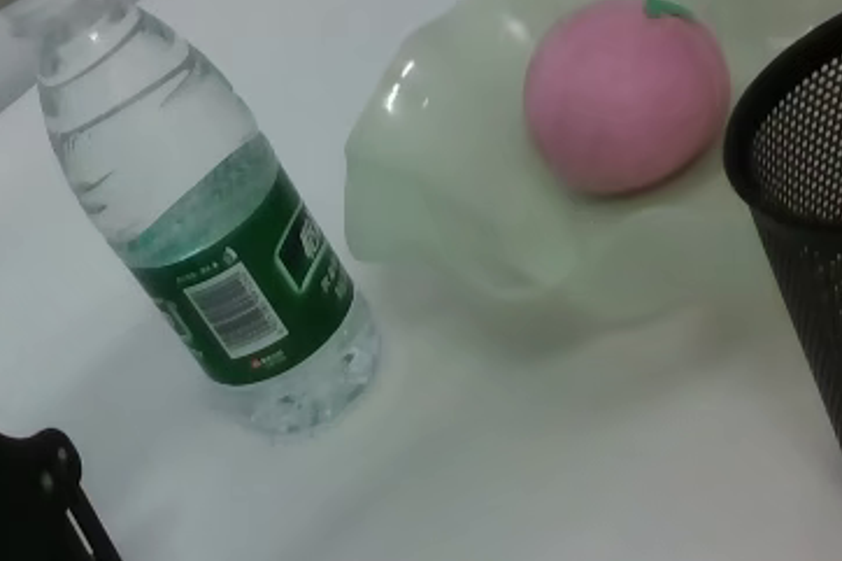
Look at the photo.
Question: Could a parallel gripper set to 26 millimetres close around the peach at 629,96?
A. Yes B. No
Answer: B

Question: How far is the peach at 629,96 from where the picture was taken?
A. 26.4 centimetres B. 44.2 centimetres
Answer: B

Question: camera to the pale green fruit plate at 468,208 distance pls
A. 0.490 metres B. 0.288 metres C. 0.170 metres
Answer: A

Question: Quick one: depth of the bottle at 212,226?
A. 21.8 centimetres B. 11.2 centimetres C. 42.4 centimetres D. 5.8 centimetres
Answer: C

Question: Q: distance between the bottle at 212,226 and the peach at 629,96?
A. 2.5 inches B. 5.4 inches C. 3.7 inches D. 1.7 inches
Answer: B

